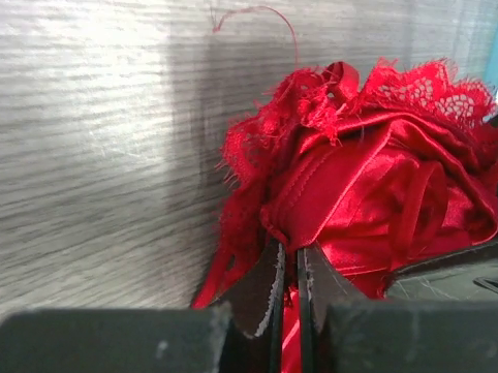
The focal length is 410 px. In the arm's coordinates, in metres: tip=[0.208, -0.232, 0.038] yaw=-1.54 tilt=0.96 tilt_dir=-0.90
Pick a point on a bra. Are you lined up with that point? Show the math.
Bra: at (385, 178)
Spot straight below the gripper: (244, 219)
Offset right in the picture ≈ 0.024 m
Offset up in the picture ≈ 0.023 m
Picture right, in the arm's axes = (cos(yaw), sin(yaw)) = (cos(-1.54), sin(-1.54)) = (0.031, -1.000)
Picture up, in the arm's axes = (-sin(yaw), cos(yaw)) = (1.000, 0.031)
Move = offset right × picture right + offset up × picture up = 0.024 × (0.031, -1.000) + 0.023 × (1.000, 0.031) = (0.024, -0.023) m
Goal = tip + move = (0.208, -0.232) + (0.024, -0.023) = (0.232, -0.255) m
Length of the move = √(0.024² + (-0.023)²) = 0.033 m
Lined up (within 0.02 m)? 0.033 ≥ 0.02, so no
